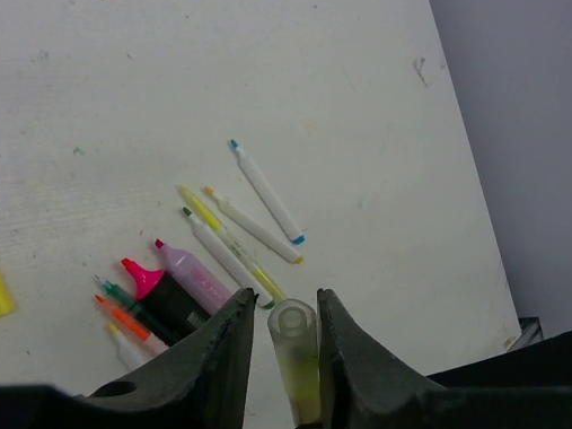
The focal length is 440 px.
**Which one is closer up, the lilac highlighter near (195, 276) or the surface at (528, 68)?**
lilac highlighter near (195, 276)

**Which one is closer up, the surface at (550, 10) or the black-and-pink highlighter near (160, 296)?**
black-and-pink highlighter near (160, 296)

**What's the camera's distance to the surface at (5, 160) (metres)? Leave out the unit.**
0.281

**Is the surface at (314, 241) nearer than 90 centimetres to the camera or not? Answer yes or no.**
yes

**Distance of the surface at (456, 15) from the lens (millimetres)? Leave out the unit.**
714

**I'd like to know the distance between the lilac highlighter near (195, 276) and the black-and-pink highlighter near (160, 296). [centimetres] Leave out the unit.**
3.1

